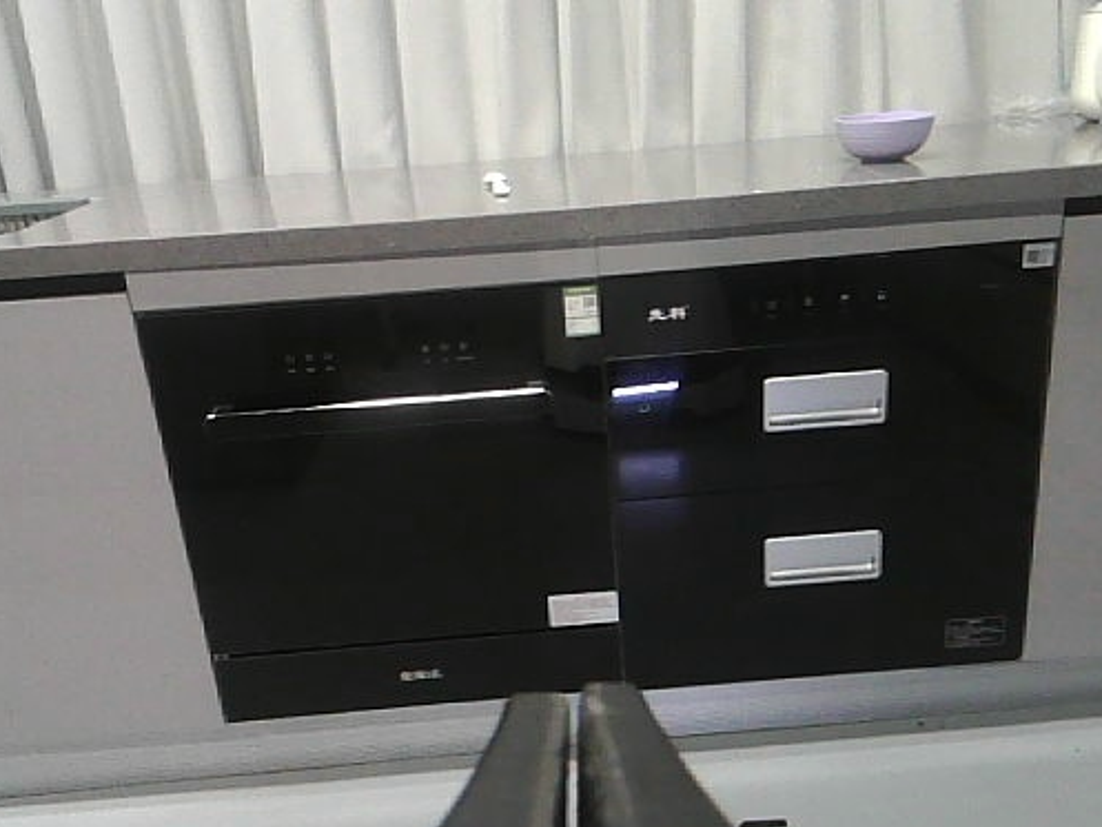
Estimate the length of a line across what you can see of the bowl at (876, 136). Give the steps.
True size ≈ 11.3 cm
Opposite edges: (839, 136), (927, 136)
Apparent size = 927 - 839 = 88 px
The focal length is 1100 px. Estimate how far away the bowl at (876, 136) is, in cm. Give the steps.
Depth = focal length * true size / apparent size = 1100 * 11.3 / 88 = 141.2 cm
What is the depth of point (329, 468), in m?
1.456
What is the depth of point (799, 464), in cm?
149.4
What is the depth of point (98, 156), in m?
1.946
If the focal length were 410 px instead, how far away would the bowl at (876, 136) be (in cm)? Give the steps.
Depth = focal length * true size / apparent size = 410 * 11.3 / 88 = 52.6 cm
